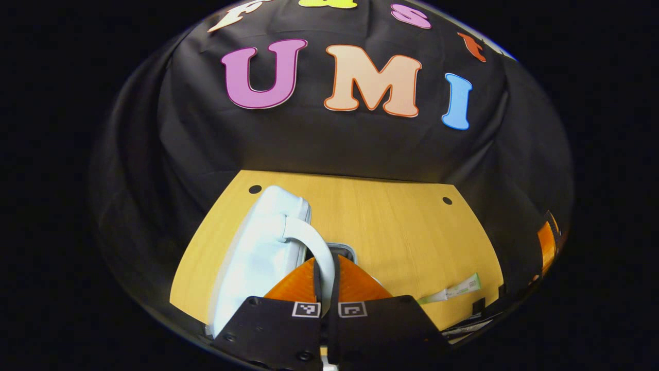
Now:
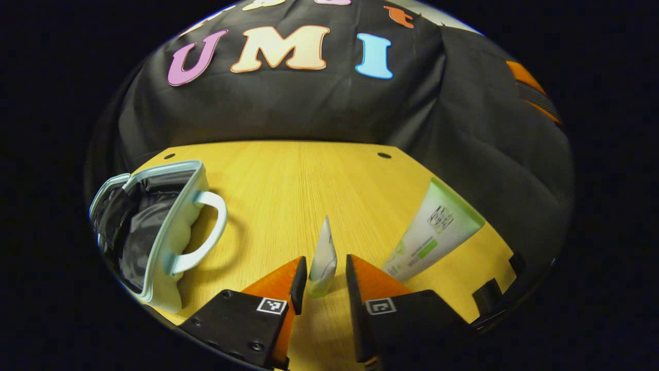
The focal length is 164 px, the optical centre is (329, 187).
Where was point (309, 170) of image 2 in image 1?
[391, 211]
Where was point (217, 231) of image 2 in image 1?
hidden
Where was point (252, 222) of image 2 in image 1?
hidden
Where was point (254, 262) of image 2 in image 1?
hidden
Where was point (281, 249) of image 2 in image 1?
hidden
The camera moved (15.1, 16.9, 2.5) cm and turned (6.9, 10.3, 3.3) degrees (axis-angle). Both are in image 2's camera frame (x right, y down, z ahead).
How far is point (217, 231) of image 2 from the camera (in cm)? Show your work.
Match in image 1: hidden, so can't triangulate
Depth ≈ 14.9 cm
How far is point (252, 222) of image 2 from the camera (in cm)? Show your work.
Match in image 1: hidden, so can't triangulate
Depth ≈ 24.0 cm
